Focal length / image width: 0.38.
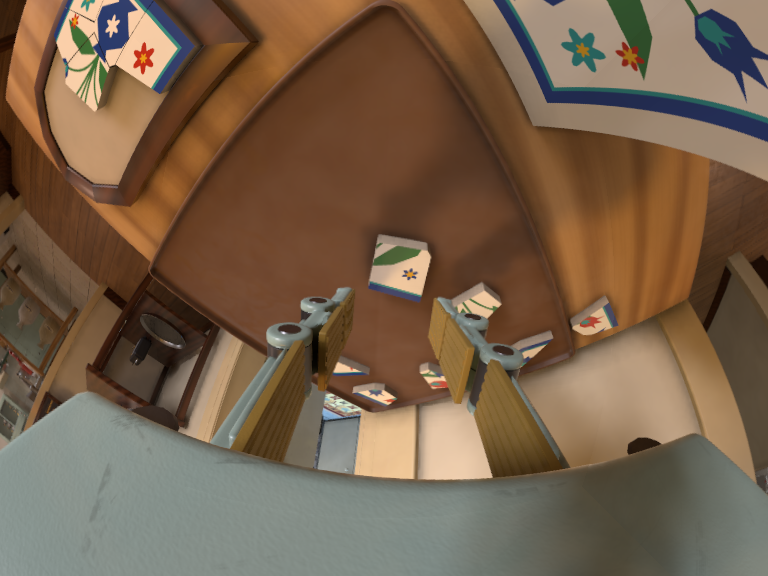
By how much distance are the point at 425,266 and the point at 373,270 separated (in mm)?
43

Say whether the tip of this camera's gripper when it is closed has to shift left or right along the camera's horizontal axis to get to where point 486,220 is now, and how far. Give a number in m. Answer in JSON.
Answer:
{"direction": "right", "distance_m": 0.073}

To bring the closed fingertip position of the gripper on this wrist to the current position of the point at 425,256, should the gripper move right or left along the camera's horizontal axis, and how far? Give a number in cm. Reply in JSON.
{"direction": "right", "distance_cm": 2.7}

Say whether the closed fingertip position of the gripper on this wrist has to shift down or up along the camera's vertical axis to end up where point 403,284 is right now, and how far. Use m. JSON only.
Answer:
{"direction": "up", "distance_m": 0.028}

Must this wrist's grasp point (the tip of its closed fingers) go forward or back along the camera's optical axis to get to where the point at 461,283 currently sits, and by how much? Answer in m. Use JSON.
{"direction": "forward", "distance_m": 0.066}

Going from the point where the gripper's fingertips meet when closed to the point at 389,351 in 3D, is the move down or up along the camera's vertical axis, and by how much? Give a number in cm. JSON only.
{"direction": "down", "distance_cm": 5.4}

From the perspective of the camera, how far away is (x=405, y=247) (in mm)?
224

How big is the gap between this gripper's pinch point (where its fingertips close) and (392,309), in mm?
99

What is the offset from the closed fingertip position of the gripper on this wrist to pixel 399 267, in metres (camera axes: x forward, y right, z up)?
(0.041, 0.007, 0.041)

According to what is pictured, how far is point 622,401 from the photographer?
10.90 inches

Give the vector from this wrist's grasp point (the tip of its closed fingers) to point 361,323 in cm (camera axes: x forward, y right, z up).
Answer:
(12.0, -3.1, -1.4)

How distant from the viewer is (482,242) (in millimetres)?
229

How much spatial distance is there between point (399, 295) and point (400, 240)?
2.23 inches

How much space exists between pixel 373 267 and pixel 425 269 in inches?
1.69

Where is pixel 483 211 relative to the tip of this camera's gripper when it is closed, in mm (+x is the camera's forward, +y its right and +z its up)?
(9, 69, 82)

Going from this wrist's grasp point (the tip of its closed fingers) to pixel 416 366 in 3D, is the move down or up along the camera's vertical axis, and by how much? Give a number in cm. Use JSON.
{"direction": "down", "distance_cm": 8.0}

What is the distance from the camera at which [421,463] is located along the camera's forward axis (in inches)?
15.98

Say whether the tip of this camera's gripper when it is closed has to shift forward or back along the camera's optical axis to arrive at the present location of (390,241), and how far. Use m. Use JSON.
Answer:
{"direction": "forward", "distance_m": 0.027}

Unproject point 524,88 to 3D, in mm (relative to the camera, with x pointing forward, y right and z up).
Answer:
(132, 84, 119)

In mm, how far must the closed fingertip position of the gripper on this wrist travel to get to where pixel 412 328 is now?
124
